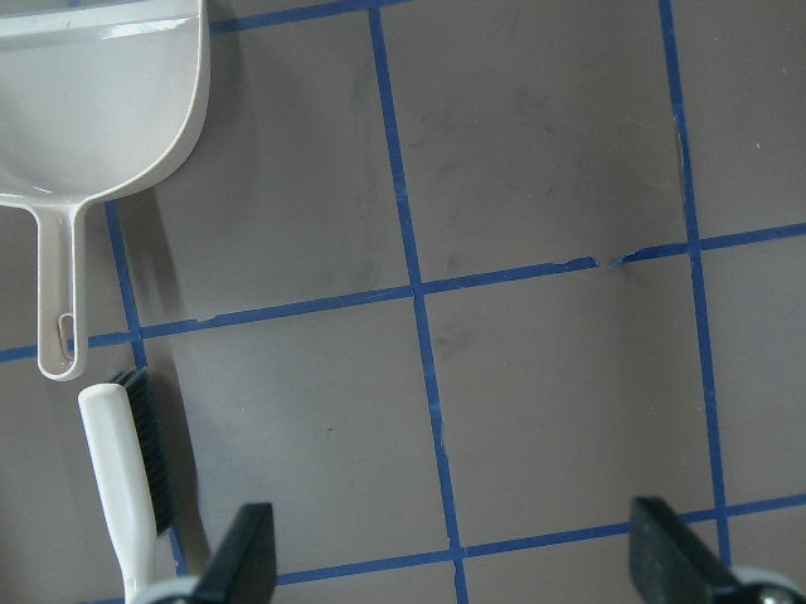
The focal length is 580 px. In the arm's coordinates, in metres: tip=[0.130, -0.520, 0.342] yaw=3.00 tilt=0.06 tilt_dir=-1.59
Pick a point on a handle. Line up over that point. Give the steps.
Handle: pixel (59, 223)
Where the gripper would land: (424, 355)
Gap right in the image: about -0.278 m
Gap up in the image: about 0.113 m
Image right, in the arm's axes = (cos(yaw), sin(yaw)) = (cos(3.00), sin(3.00)) = (-0.990, 0.141)
Image up, in the arm's axes = (-sin(yaw), cos(yaw)) = (-0.141, -0.990)
Move = gap right * image right + gap up * image up = -0.278 * (-0.990, 0.141) + 0.113 * (-0.141, -0.990) = (0.259, -0.151) m
Goal = tip + move = (0.130, -0.520) + (0.259, -0.151) = (0.389, -0.671) m
Length of the move = sqrt(0.259^2 + (-0.151)^2) = 0.300 m
Lined up before moving (within 0.02 m)? 0.300 >= 0.02, so no
